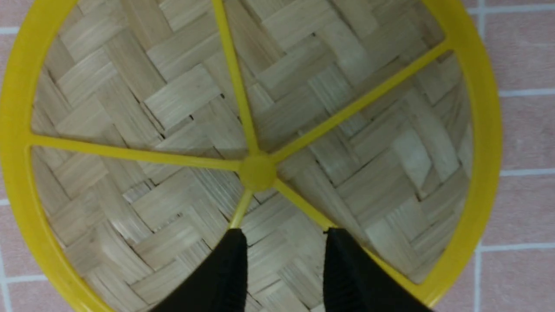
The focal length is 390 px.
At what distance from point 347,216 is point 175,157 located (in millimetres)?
75

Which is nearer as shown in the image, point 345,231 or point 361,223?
point 345,231

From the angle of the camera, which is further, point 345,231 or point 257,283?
point 257,283

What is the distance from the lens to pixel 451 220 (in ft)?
0.582

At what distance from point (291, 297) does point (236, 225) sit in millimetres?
44

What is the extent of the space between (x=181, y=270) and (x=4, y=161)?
87 millimetres

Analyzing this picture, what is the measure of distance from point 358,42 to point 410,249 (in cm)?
9.3

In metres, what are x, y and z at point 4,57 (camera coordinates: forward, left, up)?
(0.170, 0.120, 0.045)

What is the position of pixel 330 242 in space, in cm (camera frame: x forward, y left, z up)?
(10.8, -1.4, -2.2)

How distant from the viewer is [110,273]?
0.557ft

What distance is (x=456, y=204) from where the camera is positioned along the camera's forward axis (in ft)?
0.578

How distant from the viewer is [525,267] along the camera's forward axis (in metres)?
0.203

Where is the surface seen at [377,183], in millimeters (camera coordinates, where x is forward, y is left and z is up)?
(165, -41, -9)

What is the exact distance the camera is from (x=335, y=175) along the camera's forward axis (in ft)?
0.525

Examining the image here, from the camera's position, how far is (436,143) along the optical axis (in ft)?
0.551

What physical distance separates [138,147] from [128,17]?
0.167ft

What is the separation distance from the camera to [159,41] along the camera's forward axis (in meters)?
0.152

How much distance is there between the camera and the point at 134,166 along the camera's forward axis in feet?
0.515

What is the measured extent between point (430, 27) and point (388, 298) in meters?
0.125

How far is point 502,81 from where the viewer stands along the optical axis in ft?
0.610
